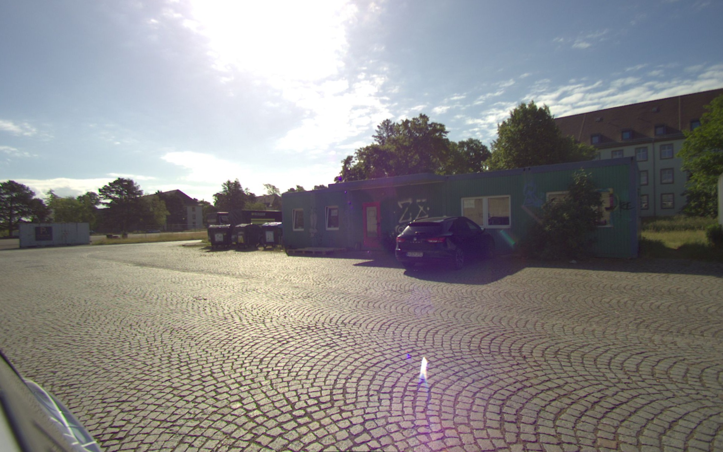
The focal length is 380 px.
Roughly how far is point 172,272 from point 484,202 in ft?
37.7

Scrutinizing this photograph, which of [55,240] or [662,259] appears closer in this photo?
[662,259]

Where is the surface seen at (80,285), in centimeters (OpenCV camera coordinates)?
(-739, 158, 1009)

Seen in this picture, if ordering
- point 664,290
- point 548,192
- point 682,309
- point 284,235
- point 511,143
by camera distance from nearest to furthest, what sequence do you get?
1. point 682,309
2. point 664,290
3. point 548,192
4. point 284,235
5. point 511,143

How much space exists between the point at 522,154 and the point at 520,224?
24.8 m

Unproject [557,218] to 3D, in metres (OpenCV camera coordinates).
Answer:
(6.12, -0.19, 11.40)

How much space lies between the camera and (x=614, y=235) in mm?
11377

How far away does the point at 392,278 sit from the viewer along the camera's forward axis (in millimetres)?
9481

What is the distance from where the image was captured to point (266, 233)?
2171 centimetres

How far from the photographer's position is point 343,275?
1025cm

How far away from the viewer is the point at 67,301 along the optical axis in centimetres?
773

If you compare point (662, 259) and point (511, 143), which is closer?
point (662, 259)

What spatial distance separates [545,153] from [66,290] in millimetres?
35989

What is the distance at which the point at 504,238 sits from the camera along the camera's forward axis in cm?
1341

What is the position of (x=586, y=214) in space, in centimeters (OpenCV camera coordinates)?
(691, -31, 1125)

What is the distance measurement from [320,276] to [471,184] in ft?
23.1

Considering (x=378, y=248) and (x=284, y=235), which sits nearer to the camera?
(x=378, y=248)

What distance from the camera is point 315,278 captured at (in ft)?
33.6

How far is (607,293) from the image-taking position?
22.6 feet

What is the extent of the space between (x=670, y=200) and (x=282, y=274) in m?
63.9

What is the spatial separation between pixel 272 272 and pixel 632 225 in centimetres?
1093

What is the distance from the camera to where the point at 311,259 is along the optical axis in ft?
49.4

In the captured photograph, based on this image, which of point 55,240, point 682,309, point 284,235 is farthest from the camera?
point 55,240
